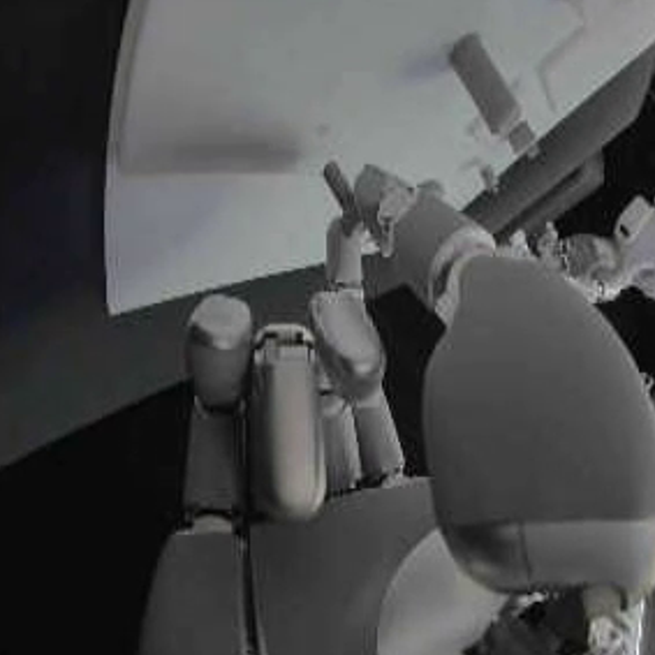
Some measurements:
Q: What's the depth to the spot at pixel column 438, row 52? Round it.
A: 12 centimeters
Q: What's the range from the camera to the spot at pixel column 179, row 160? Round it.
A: 10 centimeters
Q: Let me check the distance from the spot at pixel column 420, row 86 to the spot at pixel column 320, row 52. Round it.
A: 7 centimeters
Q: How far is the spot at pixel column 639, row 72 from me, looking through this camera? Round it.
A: 21 centimeters
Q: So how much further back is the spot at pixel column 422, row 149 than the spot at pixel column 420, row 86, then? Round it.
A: 6 centimeters
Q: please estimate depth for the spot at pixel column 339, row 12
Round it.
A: 8 centimeters
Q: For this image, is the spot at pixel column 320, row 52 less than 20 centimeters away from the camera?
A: Yes
